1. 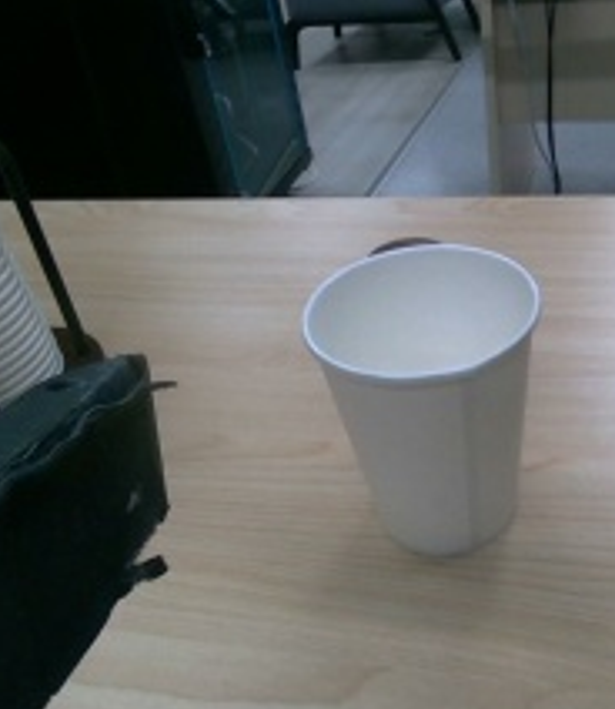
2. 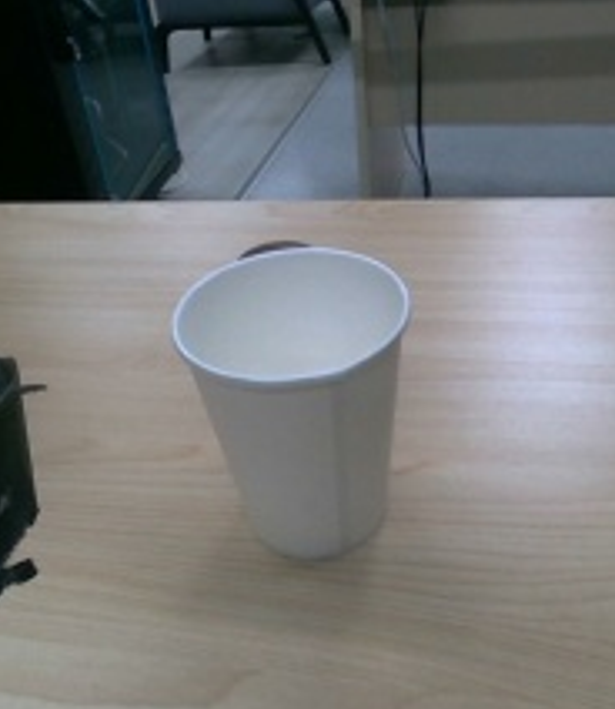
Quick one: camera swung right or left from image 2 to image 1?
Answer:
left
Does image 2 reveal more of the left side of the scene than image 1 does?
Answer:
no
